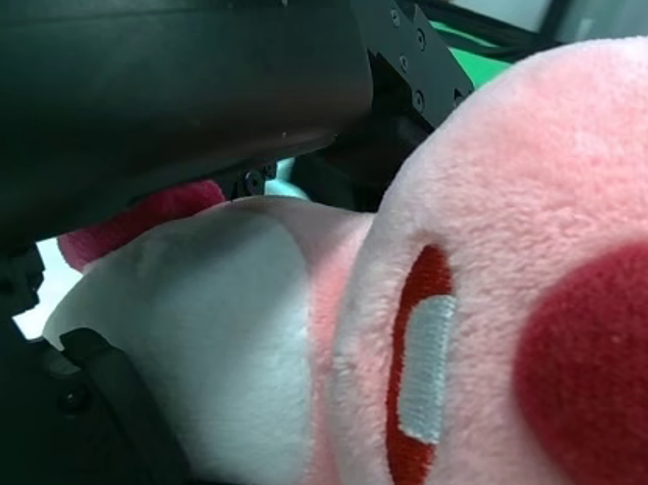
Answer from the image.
1. Give me the depth of the surface at (600, 376). Give it in inches. A rough figure will do. Answer in JSON.
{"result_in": 2}
2. Give the depth of the surface at (275, 56) relative to the camera. Give it in inches. A rough figure will do. Answer in JSON.
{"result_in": 3}
3. Is the surface at (71, 22) in excess of 5 inches from the lens? Answer in JSON.
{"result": false}
4. Please report the distance between the lens and the surface at (428, 371). Give it in inches. A rough figure will do. Answer in JSON.
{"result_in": 3}
5. is the surface at (58, 206) closer than 4 inches to the camera
Answer in JSON.
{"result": true}
6. how about the surface at (569, 353), is it farther than 4.6 inches from the camera
Answer in JSON.
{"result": false}
7. The surface at (71, 22) and the surface at (569, 353): distance (inches)? A rough figure will do. Answer in JSON.
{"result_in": 2}
